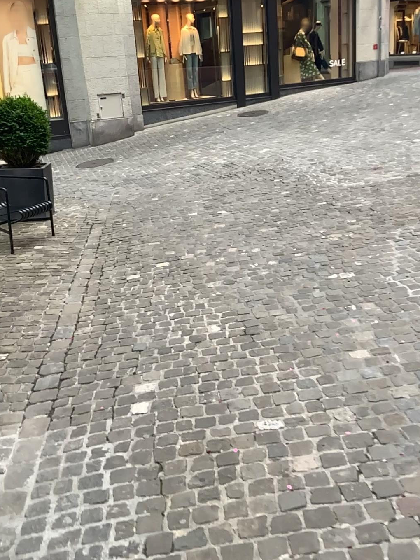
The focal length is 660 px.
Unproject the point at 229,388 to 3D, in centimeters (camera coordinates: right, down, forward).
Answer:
(9, 51, 315)

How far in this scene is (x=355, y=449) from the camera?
8.34ft

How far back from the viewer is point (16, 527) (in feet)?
7.86

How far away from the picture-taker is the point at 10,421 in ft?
10.2

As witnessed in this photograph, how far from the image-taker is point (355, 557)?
203 cm

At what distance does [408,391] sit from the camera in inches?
113

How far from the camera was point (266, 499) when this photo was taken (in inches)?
92.2

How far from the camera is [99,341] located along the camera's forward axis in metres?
3.92

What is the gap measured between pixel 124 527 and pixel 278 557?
56 cm

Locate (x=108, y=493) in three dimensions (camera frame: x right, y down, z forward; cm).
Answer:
(-37, 79, 251)

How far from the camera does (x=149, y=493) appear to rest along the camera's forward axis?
2473 mm

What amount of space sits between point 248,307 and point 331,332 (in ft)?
2.25

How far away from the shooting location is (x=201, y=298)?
4392 mm

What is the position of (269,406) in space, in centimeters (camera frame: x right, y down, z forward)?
(26, 56, 294)
